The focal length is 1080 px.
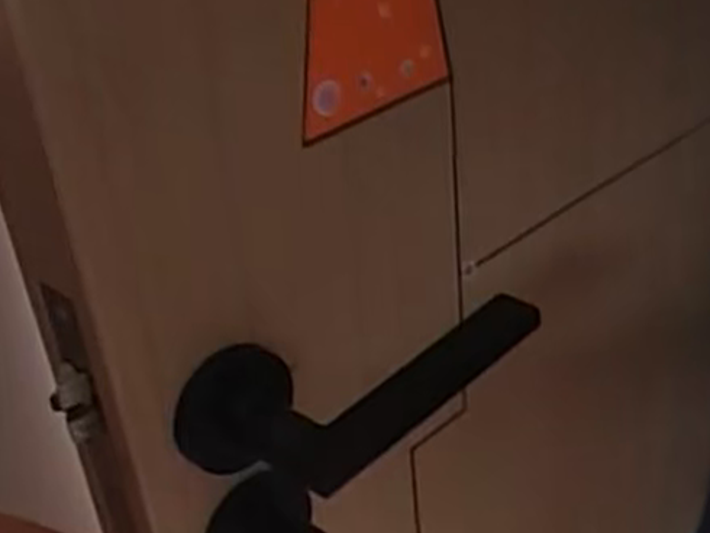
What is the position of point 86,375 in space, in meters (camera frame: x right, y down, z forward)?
(-0.097, 0.040, 0.399)

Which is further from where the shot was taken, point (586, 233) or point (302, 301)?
point (586, 233)

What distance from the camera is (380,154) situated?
1.467 feet

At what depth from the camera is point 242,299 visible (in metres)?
0.422

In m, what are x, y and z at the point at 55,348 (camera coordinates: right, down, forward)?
(-0.109, 0.030, 0.405)

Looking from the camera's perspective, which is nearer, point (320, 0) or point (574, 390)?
point (320, 0)

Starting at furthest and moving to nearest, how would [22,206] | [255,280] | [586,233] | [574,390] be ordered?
[574,390] > [586,233] > [255,280] > [22,206]

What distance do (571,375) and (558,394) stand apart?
0.014m

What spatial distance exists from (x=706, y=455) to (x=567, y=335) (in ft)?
0.604

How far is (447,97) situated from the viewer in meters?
0.468

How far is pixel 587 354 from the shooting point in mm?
653

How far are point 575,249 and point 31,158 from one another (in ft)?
1.076

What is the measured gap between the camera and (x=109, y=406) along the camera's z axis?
0.399 meters

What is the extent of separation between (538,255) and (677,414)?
21.5 centimetres

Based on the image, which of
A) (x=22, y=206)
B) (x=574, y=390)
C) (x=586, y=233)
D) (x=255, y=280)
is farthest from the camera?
(x=574, y=390)

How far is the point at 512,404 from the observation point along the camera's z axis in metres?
0.637

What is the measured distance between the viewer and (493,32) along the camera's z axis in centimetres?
80.0

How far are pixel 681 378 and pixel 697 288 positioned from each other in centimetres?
6.8

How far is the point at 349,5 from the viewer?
1.344 ft

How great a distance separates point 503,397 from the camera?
62.4 cm

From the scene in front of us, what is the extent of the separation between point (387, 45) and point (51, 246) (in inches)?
5.88

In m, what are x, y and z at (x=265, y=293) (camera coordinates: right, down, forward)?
(-0.034, 0.011, 0.425)

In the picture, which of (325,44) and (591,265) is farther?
(591,265)
